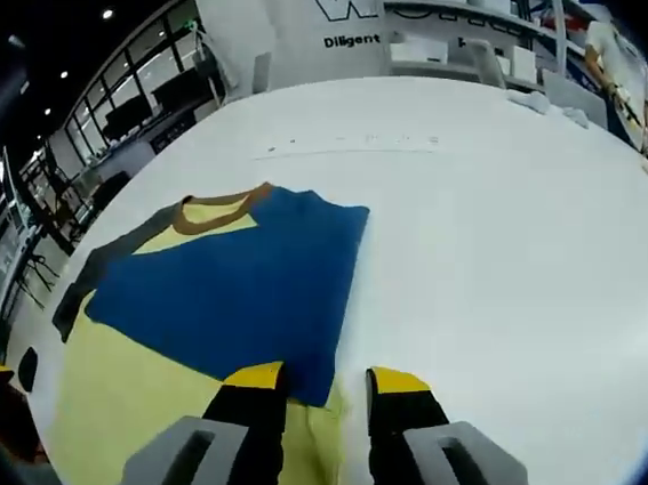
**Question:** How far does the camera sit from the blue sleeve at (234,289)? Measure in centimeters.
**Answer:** 16.6 centimeters

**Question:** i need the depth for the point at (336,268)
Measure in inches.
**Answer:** 6.4 inches

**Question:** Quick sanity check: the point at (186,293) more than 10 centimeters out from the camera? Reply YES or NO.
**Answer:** YES

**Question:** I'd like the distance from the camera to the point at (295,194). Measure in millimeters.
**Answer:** 234 millimeters

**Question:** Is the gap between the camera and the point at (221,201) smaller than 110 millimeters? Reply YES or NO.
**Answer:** NO

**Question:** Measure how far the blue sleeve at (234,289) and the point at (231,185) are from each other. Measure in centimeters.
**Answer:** 17.3 centimeters

